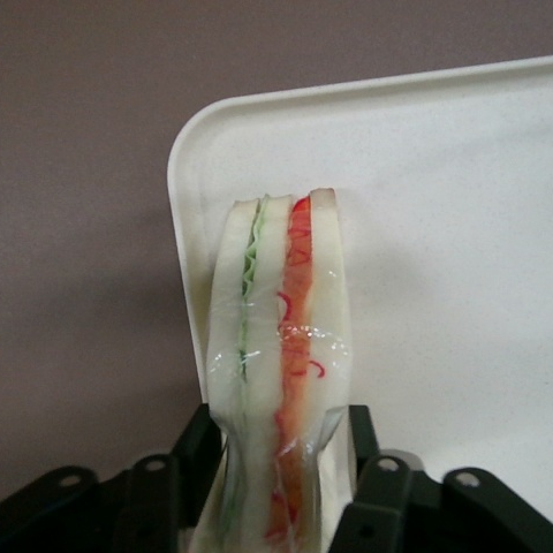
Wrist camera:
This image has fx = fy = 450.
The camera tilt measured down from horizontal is 79°.
